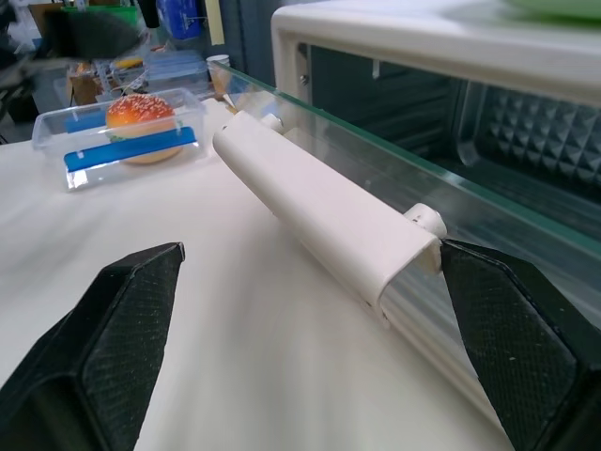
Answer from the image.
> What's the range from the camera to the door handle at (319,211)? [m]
Looks like 0.119 m.
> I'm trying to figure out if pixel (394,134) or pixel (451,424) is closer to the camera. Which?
Pixel (451,424), by the look of it.
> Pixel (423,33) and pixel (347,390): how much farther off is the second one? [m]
About 0.070 m.
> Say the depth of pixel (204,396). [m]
About 0.221 m.
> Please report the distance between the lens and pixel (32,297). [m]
0.307 m, roughly.
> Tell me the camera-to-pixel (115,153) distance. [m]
Maybe 0.435 m.
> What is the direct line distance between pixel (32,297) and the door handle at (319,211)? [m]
Looks like 0.301 m.
